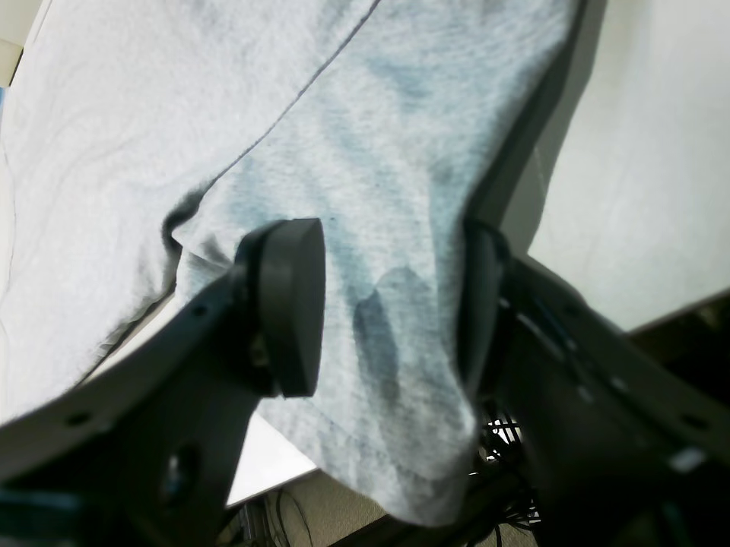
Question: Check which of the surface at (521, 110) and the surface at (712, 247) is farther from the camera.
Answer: the surface at (521, 110)

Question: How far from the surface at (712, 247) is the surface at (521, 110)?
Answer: 2.1 inches

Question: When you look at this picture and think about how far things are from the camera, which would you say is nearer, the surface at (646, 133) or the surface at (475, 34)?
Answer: the surface at (646, 133)

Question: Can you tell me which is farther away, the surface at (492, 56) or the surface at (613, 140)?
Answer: the surface at (492, 56)

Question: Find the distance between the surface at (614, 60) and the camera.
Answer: 3.7 inches

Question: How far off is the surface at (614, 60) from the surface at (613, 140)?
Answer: 0.8 inches

